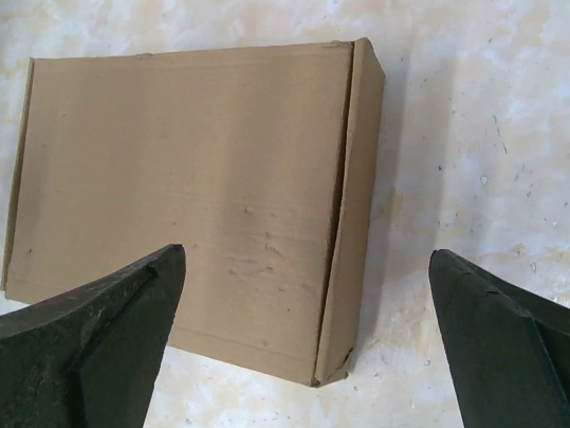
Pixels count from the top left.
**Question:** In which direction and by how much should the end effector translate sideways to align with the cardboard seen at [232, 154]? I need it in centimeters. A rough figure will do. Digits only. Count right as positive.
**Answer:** -4

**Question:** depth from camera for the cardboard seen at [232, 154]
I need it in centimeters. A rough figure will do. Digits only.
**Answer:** 24

